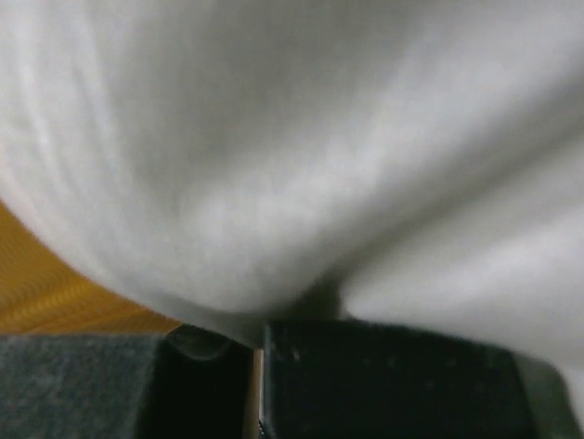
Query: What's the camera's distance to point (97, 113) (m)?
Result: 0.063 m
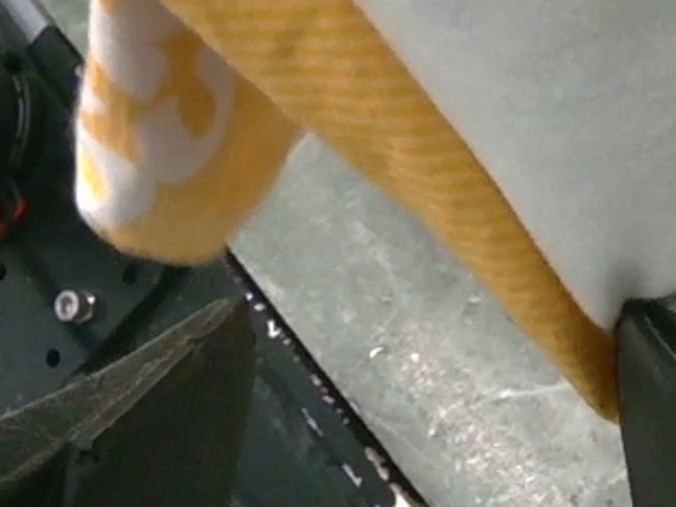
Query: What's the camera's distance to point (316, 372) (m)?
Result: 0.297 m
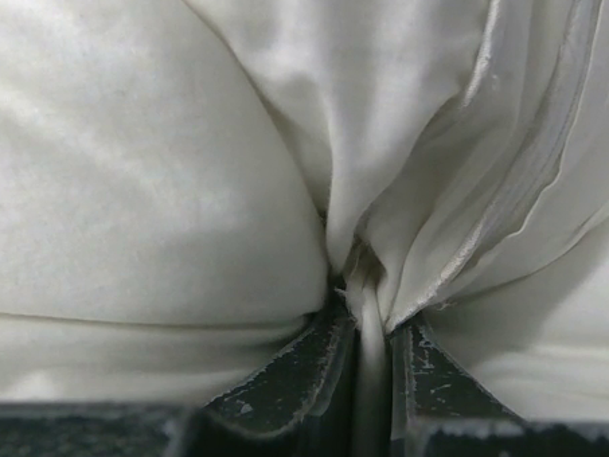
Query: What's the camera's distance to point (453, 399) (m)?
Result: 0.078 m
